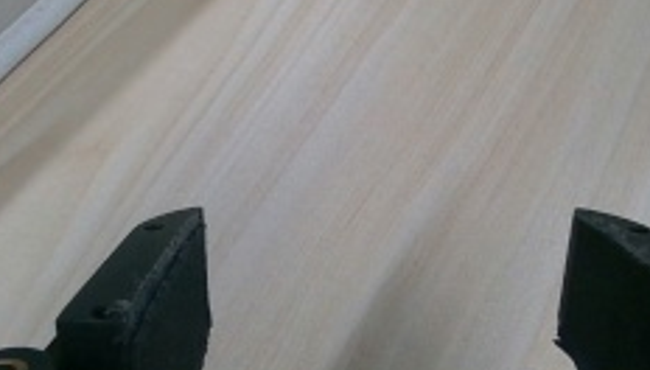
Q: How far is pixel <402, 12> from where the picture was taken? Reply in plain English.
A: Pixel <402, 12> sits 210 mm from the camera.
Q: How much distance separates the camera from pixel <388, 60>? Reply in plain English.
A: Pixel <388, 60> is at a depth of 201 mm.
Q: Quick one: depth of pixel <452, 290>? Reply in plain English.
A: In this image, the depth of pixel <452, 290> is roughly 166 mm.
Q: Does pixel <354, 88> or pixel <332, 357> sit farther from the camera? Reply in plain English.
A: Ranking pixel <354, 88> and pixel <332, 357> by depth, the farther comes out as pixel <354, 88>.
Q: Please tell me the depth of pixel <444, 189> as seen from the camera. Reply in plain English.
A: Pixel <444, 189> appears at a camera distance of 180 mm.
